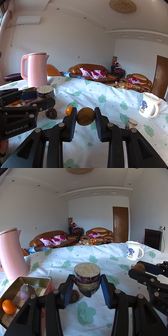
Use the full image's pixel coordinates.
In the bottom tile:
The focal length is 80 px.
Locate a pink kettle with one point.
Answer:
(10, 255)

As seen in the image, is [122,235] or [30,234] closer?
[30,234]

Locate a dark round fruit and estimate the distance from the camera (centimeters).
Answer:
[74,296], 16.9 centimeters

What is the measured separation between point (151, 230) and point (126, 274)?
1691mm

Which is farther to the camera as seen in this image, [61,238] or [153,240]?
[61,238]

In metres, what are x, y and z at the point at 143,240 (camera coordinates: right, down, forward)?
(1.677, -0.351, 1.749)

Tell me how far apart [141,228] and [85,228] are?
9.738 feet

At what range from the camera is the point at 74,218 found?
14.547 ft

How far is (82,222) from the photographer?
172.10 inches

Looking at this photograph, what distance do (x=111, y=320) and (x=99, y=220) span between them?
4442 millimetres

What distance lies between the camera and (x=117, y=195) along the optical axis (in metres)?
3.21

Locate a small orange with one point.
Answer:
(8, 307)

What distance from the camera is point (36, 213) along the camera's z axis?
91.63 inches

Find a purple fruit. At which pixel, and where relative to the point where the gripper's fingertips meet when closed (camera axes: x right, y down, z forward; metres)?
(27, 291), offset (-0.159, 0.061, 0.023)

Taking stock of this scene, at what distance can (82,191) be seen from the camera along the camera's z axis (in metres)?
3.06

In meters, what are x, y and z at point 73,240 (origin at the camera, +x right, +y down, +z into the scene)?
(-0.420, -0.474, 3.238)

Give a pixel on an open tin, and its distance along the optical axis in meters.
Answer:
(35, 278), 0.210 meters

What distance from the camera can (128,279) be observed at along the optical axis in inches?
9.42

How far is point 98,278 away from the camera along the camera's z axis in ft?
0.33

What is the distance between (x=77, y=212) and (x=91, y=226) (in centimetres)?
124.6

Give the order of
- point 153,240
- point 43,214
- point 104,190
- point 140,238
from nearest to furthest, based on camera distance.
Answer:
1. point 153,240
2. point 140,238
3. point 43,214
4. point 104,190

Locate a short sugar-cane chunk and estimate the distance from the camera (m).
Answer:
(87, 271), 0.104 m

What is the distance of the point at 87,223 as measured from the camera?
4.30 metres
